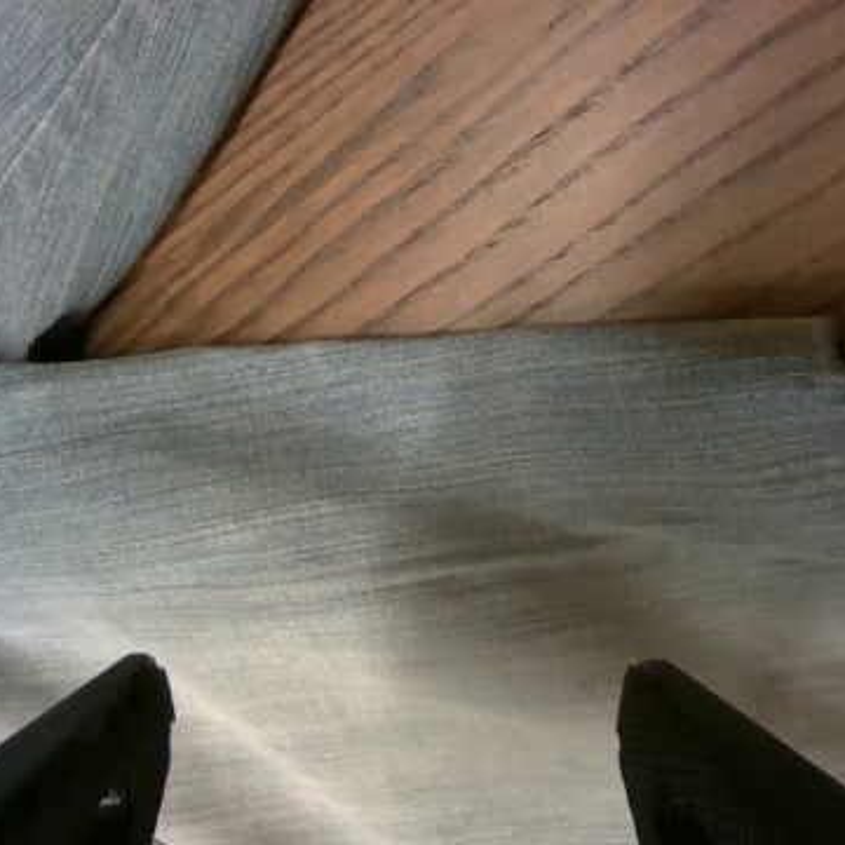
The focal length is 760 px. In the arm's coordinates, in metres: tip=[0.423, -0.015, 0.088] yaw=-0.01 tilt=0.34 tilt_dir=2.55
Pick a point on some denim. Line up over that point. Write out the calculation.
Denim: pixel (395, 529)
Where the gripper would land: (506, 477)
Offset right in the picture ~ -0.028 m
Offset up in the picture ~ -0.017 m
Picture right, in the arm's axes = (cos(yaw), sin(yaw)) = (cos(-0.01), sin(-0.01)) = (1.000, -0.010)
Picture up, in the arm's axes = (-sin(yaw), cos(yaw)) = (0.010, 1.000)
Move = offset right * picture right + offset up * picture up = -0.028 * (1.000, -0.010) + (-0.017) * (0.010, 1.000) = (-0.028, -0.017) m
Goal = tip + move = (0.423, -0.015) + (-0.028, -0.017) = (0.395, -0.032) m
Length of the move = sqrt((-0.028)**2 + (-0.017)**2) = 0.033 m
Already lined up (within 0.02 m)? 0.033 >= 0.02, so no
